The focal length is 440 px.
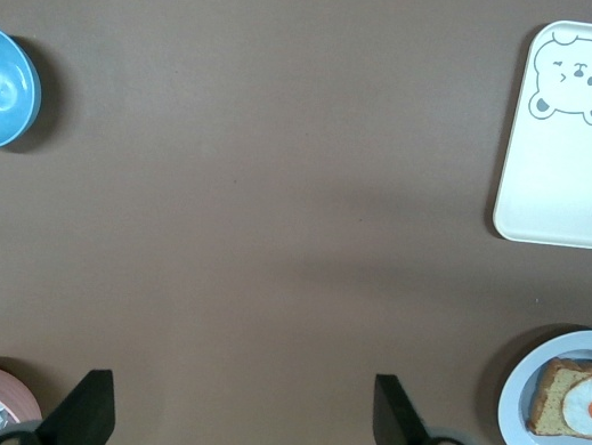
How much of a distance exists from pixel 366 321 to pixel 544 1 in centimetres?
44.6

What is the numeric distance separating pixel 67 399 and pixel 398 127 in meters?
0.502

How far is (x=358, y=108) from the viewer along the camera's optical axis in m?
0.546

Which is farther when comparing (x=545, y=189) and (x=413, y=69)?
(x=545, y=189)

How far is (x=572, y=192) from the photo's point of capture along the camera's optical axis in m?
0.586

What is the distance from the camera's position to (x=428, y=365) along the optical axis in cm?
62.3

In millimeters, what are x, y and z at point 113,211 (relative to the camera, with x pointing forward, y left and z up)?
(547, 231, 14)

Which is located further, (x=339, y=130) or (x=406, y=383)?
(x=406, y=383)

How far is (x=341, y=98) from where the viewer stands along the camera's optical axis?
1.778 feet

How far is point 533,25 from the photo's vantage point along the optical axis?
0.543 metres

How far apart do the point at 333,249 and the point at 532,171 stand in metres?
0.270

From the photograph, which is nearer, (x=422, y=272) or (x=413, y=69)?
(x=413, y=69)

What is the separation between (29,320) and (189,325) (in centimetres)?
21.5

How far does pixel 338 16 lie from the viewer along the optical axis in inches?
20.59

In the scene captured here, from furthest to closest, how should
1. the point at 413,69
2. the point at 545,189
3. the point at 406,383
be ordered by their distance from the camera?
the point at 406,383 → the point at 545,189 → the point at 413,69

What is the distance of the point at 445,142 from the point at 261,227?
25.4 cm

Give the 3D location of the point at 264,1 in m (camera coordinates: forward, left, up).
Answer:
(0.513, 0.037, 0.256)

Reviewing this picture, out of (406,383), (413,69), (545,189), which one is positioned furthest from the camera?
(406,383)

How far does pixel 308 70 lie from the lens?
0.532m

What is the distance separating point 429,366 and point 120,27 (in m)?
0.592

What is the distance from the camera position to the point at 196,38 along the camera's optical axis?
51.5cm

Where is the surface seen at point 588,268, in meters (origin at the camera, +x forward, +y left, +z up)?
(0.612, -0.393, -0.062)

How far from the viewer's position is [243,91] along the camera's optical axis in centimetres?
53.1
